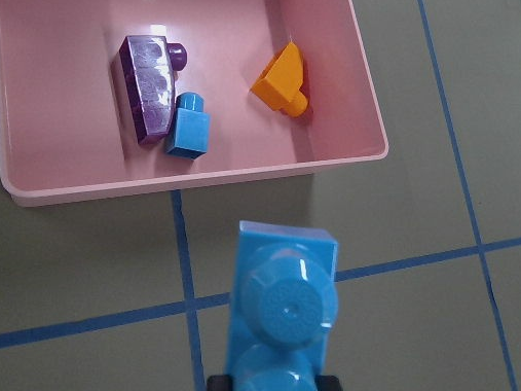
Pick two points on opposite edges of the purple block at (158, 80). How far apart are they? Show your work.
Actual span ≈ 9.0 cm
Edges: (149, 35), (168, 129)
Span in the image = √((168 − 149)² + (129 − 35)²) = 96 px
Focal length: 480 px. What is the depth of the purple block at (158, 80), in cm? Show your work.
Depth = focal length × actual span / span in the image = 480 × 9.0 / 96 = 45.0 cm
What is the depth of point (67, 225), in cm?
39.6
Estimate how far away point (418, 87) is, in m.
0.64
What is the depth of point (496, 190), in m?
0.65
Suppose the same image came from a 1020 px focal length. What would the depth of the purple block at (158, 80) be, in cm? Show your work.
Depth = focal length × actual span / span in the image = 1020 × 9.0 / 96 = 95.6 cm
